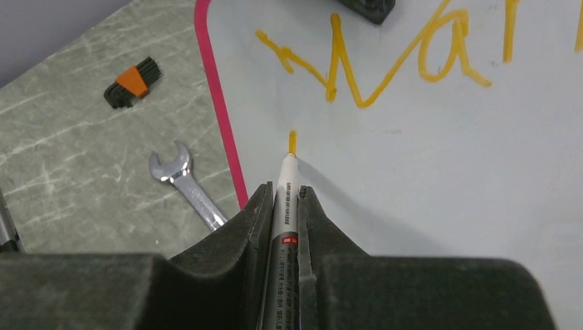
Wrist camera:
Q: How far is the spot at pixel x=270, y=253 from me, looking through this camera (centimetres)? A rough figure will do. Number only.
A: 11
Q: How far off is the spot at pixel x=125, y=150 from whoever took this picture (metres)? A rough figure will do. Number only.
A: 0.42
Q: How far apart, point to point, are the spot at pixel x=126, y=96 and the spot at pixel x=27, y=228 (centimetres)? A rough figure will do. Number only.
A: 18
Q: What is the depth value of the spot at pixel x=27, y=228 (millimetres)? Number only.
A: 402
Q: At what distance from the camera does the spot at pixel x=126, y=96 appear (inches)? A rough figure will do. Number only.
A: 18
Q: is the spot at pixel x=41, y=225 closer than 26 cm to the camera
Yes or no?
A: No.
